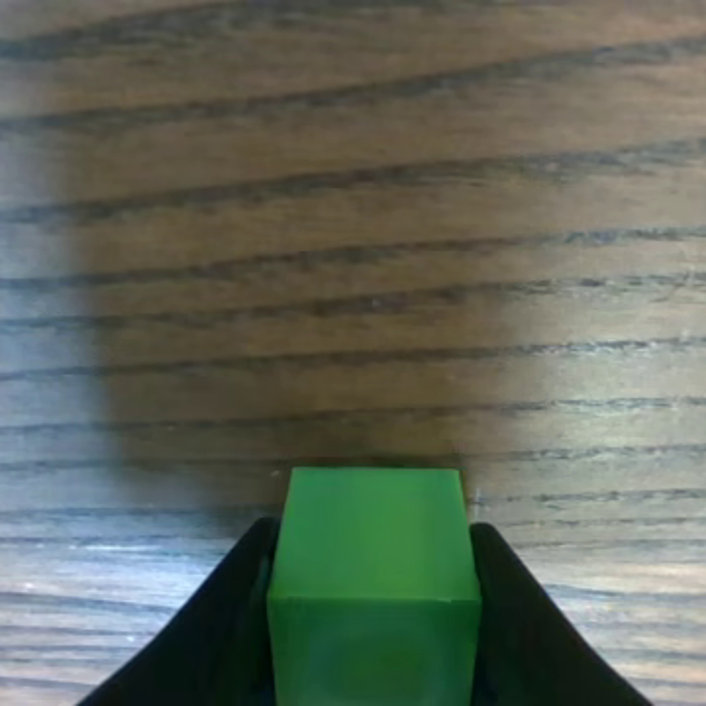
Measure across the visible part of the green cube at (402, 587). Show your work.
True size ~ 2.4 cm
Edge pixels: (271, 587), (477, 587)
Size in pixels = 477 - 271 = 206 px
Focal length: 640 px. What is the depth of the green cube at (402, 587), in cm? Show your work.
Distance = focal length * true size / size in pixels = 640 * 2.4 / 206 = 7.5 cm
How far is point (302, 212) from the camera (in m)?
0.086
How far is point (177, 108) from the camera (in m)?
0.081
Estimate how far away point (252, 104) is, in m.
0.081
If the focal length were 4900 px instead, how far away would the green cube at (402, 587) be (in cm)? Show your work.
Distance = focal length * true size / size in pixels = 4900 * 2.4 / 206 = 57.1 cm
